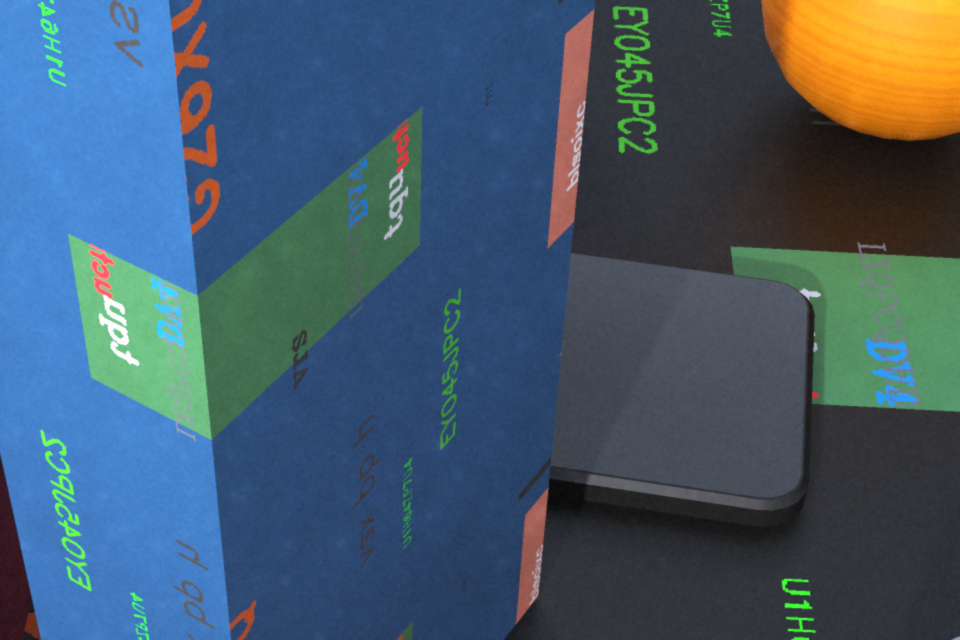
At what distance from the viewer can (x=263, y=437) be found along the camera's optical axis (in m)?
0.209

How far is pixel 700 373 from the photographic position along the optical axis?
37.4cm

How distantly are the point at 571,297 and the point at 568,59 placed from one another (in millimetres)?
151

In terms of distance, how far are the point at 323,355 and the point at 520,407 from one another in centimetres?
7.6

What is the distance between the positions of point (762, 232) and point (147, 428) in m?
0.250

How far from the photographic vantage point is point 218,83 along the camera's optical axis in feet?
0.560

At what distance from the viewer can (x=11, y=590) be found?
31.4cm

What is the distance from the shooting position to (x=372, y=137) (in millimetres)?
203

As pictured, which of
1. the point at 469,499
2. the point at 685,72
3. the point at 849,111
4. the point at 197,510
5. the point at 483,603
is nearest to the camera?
the point at 197,510

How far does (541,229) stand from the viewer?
261 mm

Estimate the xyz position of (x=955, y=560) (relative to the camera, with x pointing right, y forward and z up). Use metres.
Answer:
(0.098, 0.347, -0.049)

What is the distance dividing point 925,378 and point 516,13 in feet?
0.650

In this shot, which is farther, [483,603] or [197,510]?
[483,603]

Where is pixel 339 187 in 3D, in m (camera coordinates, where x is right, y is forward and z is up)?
(-0.017, 0.201, 0.016)

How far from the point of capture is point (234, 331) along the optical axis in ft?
0.632

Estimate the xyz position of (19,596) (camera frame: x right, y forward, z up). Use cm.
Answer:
(-8.7, 32.1, -5.2)

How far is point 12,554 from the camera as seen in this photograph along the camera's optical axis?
31.5 centimetres

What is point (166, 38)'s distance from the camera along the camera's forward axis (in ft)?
0.530

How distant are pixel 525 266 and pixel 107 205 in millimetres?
92

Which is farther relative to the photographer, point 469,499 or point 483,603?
point 483,603

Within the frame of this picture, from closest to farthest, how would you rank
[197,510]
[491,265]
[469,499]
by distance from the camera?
[197,510], [491,265], [469,499]

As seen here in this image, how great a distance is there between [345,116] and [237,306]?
0.025 m

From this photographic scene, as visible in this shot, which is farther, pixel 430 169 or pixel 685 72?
pixel 685 72
